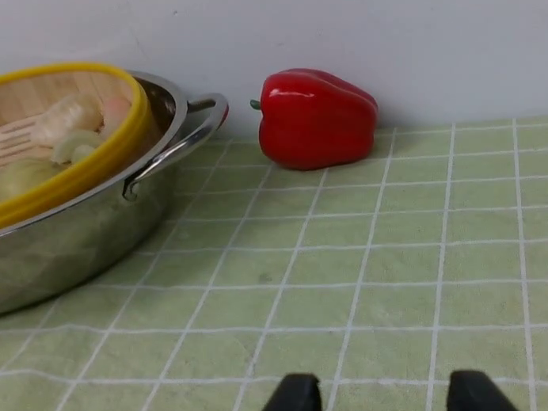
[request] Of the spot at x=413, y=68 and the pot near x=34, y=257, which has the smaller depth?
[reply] The pot near x=34, y=257
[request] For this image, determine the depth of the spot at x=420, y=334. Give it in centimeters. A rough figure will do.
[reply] Around 36cm
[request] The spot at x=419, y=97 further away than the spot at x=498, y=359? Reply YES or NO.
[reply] YES
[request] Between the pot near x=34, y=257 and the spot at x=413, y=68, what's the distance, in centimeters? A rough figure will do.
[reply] Around 30cm
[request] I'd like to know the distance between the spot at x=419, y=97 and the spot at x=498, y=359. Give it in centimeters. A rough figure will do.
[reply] Around 27cm
